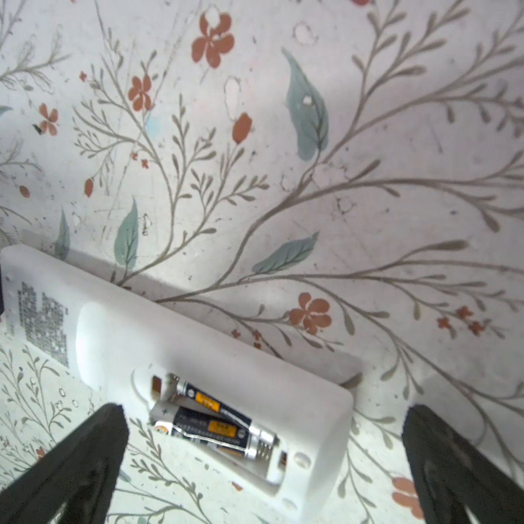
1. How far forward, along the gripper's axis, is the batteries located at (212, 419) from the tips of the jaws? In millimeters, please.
9 mm
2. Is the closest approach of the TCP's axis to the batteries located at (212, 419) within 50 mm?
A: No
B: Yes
B
